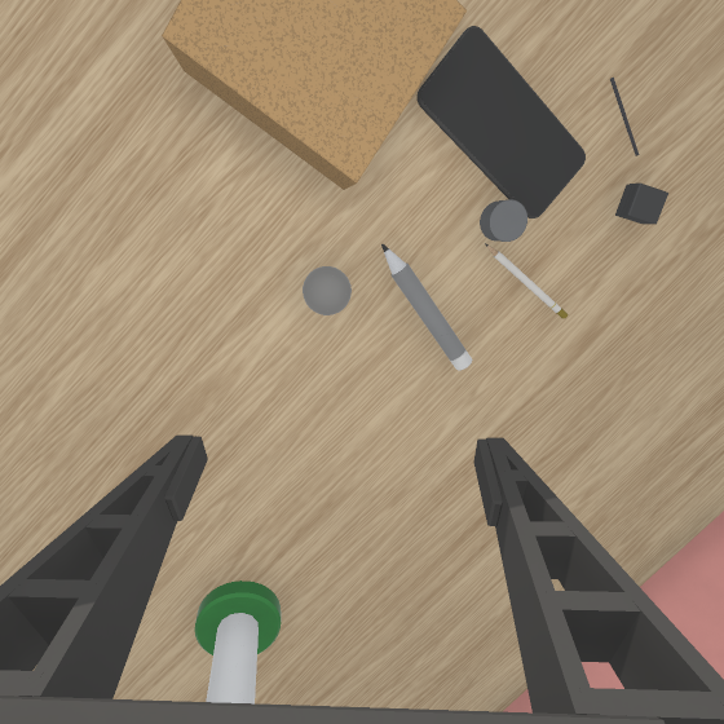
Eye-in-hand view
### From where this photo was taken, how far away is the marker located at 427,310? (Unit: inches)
About 17.0 inches.

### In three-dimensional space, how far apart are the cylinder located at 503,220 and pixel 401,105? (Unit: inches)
About 5.6 inches.

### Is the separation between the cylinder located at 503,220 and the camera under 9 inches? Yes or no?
No.

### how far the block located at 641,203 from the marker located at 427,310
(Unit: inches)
About 8.9 inches.

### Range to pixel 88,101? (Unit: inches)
About 14.1 inches.

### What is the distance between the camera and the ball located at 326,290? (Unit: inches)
About 15.3 inches.

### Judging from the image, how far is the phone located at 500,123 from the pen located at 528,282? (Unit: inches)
About 5.7 inches.

